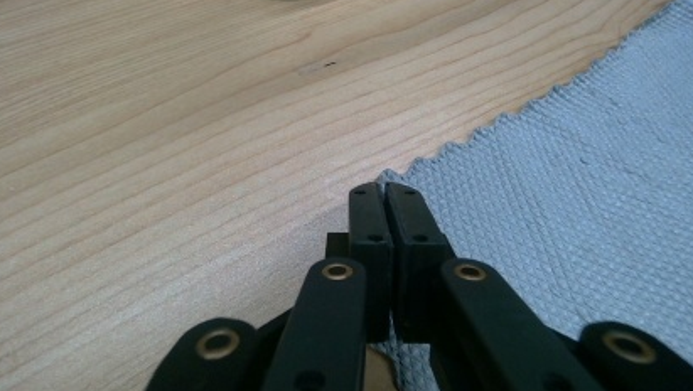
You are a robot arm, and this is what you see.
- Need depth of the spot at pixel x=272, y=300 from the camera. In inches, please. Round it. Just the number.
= 4
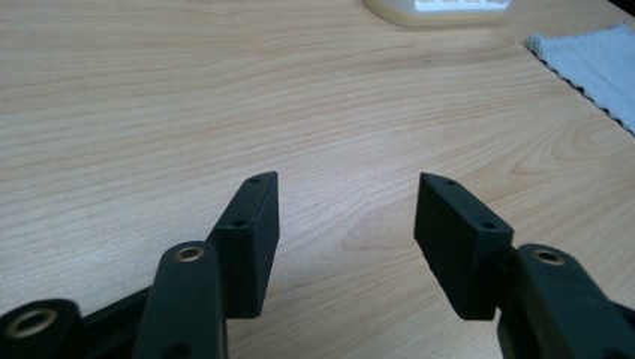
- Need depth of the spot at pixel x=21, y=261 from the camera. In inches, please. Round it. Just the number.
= 4
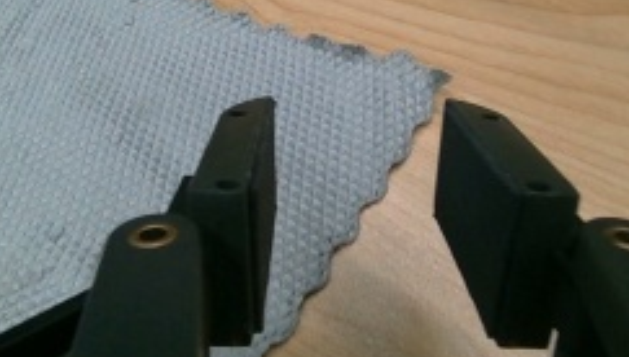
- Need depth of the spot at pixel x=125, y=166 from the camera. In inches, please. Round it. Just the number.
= 6
